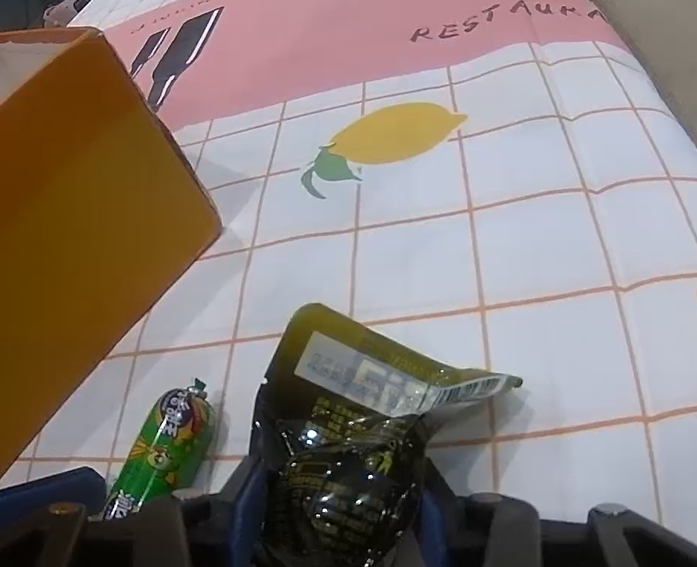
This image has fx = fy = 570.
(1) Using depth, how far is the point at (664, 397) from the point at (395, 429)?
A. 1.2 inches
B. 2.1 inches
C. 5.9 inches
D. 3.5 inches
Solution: D
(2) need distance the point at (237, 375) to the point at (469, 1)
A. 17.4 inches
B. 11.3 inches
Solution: B
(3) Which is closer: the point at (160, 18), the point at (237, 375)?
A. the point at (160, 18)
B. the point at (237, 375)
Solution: B
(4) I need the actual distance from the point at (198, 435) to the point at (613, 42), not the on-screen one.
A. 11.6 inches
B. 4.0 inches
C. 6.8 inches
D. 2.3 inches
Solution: A
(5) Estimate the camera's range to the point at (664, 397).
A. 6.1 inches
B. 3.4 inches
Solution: A
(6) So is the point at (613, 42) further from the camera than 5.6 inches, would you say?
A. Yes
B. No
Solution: A
